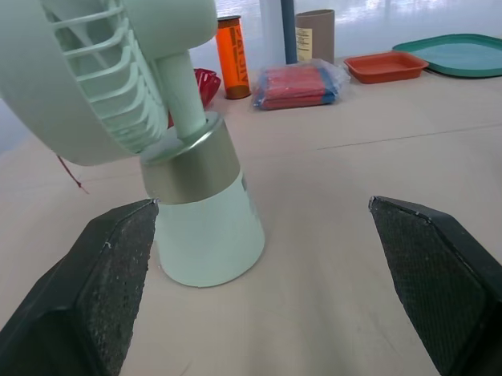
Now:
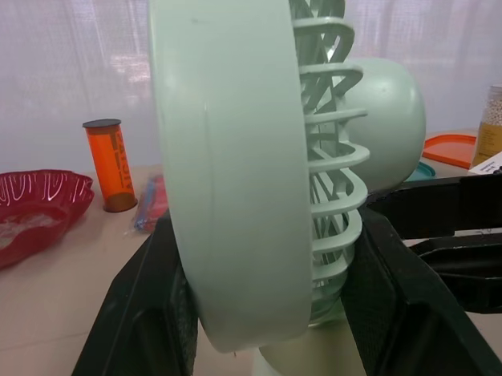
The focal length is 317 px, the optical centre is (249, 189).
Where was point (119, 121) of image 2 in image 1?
[239, 16]
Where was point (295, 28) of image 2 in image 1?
out of view
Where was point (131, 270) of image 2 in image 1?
on the gripper
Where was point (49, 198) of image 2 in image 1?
hidden
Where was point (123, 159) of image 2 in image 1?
[240, 52]
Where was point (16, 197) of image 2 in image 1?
hidden
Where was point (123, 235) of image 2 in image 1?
[246, 111]
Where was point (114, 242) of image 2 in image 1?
[238, 118]
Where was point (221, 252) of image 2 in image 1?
out of view
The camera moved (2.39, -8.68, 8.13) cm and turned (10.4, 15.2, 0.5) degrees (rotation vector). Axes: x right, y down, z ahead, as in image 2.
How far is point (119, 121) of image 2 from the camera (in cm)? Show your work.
In image 1: (239, 16)
Lens distortion: small
Corrected for the turn = (239, 16) rotated by (-10.4, -15.2, -0.5) degrees = (155, 80)
Disparity in y = 80 - 121 = -41 px
Pixels from centre = 80 - 189 = -109 px
Depth = (focal length * move down - pixels from centre * move ahead) / disparity = (317 * (-8.68) - (-109) * 8.13) / (-41) = (-2751.56 - (-886.17)) / (-41) = -1865.39 / (-41) = 45.5 cm
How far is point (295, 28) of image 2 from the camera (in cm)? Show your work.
In image 1: out of view, so can't triangulate
Depth ≈ 6.3 cm
